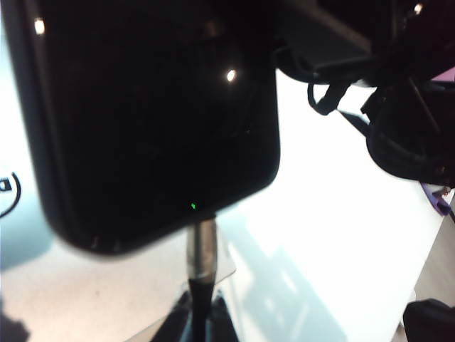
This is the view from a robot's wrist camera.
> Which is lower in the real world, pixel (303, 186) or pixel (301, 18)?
Pixel (303, 186).
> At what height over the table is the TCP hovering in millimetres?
132 mm.
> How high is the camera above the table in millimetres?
209 mm.
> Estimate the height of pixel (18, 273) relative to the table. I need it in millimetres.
0 mm.
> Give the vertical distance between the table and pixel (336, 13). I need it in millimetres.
195 mm.
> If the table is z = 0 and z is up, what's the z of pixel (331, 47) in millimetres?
189 mm.
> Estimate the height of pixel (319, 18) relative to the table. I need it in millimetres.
191 mm.
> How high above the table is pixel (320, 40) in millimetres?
188 mm.
